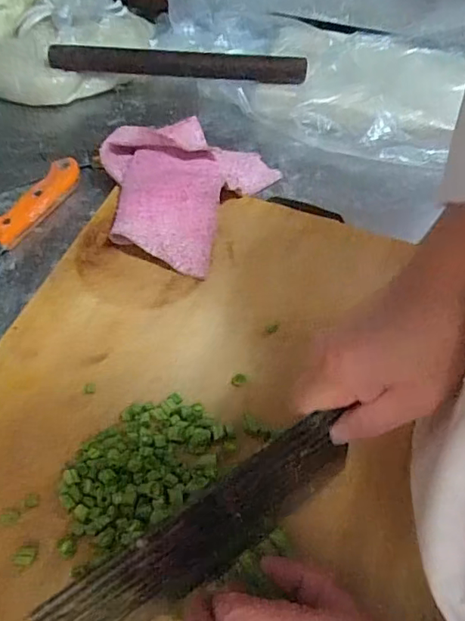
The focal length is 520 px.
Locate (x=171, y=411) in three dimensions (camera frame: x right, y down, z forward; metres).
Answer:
(-0.045, 0.074, 0.372)

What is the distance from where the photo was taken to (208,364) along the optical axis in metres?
0.403

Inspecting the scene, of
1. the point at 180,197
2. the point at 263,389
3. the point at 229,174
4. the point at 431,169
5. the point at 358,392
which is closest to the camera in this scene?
the point at 358,392

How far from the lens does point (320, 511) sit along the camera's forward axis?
0.347m

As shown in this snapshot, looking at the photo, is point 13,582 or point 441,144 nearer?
point 13,582

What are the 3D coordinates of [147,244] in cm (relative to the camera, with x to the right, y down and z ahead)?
(-7.5, -5.6, 45.8)

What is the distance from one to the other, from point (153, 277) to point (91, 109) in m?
0.296

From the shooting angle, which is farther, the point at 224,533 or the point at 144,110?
the point at 144,110

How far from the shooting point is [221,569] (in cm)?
29.8

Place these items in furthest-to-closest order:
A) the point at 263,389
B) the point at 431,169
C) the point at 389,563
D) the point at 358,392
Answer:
the point at 431,169 > the point at 263,389 > the point at 389,563 > the point at 358,392

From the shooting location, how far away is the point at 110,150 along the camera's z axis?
52.6cm

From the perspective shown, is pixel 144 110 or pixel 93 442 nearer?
pixel 93 442

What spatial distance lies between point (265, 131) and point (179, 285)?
0.266 metres

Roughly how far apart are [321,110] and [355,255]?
0.208m

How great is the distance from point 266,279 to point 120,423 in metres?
0.186

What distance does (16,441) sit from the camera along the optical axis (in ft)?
1.158

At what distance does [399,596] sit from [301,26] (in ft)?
2.138

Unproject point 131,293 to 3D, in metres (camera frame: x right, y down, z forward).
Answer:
(-0.086, -0.013, 0.440)

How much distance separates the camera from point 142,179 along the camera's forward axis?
1.627 feet

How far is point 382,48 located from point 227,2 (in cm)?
20.7

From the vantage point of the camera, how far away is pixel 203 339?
0.418 meters

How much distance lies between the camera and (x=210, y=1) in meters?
0.702

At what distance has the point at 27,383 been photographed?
0.380 metres
